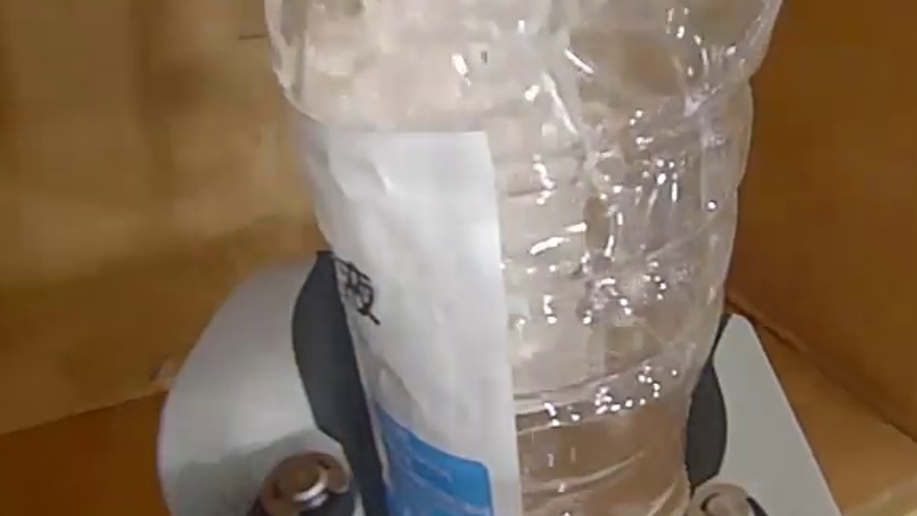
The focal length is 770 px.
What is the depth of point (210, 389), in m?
0.103
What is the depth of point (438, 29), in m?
0.075
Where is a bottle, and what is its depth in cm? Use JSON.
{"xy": [526, 123], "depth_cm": 7.8}
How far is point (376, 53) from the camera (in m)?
0.077
